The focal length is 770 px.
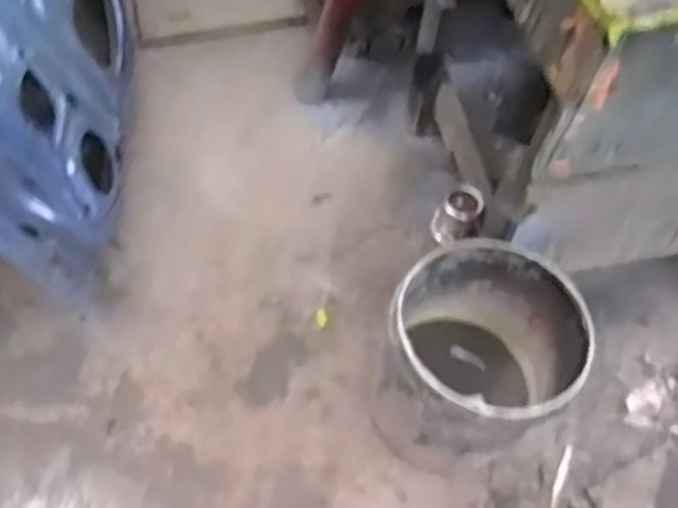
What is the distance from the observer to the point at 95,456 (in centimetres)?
137.9

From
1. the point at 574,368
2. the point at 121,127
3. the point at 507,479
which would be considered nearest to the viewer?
the point at 574,368

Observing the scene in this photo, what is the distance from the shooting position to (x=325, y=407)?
146.7 centimetres

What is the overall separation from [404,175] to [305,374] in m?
0.556

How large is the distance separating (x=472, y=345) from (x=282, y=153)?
0.662 m

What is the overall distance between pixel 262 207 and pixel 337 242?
184 mm

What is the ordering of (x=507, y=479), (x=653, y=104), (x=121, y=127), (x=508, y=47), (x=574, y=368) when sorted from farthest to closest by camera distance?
(x=508, y=47) > (x=121, y=127) > (x=507, y=479) > (x=574, y=368) > (x=653, y=104)

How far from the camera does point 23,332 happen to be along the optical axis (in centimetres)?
151.6

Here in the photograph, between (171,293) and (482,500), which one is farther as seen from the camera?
(171,293)

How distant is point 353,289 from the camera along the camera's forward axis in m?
1.610

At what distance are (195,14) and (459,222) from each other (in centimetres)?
92.6

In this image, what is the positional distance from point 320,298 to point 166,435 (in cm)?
41.7

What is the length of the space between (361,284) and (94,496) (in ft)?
2.219

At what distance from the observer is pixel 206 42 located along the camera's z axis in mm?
1924

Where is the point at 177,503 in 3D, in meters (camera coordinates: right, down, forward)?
(-0.295, 0.455, 1.362)

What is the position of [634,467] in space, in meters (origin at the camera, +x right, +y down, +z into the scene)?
(0.518, 0.384, 1.474)

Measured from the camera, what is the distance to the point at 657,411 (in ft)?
5.033

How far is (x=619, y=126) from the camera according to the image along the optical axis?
3.889ft

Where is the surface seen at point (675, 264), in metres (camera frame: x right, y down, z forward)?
(0.694, 0.024, 1.763)

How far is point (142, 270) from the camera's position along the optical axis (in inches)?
61.87

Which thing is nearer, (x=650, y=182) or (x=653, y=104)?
(x=653, y=104)

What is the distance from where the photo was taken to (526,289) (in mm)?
1331

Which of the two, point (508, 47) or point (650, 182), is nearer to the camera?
point (650, 182)
